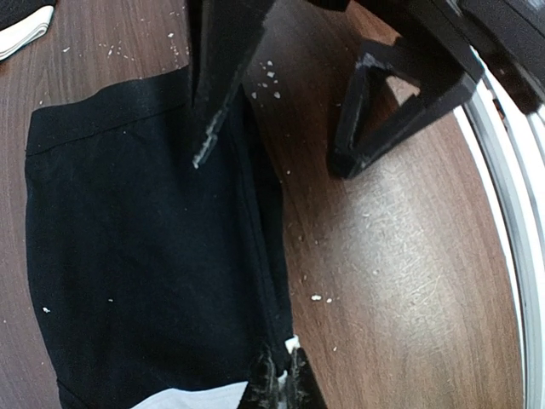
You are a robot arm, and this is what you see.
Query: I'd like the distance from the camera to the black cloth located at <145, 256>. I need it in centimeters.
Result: 14.5 cm
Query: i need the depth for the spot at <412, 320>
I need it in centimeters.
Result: 14.5 cm
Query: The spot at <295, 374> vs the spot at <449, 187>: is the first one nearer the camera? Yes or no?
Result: yes
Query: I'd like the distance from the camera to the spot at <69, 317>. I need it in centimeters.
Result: 13.9 cm
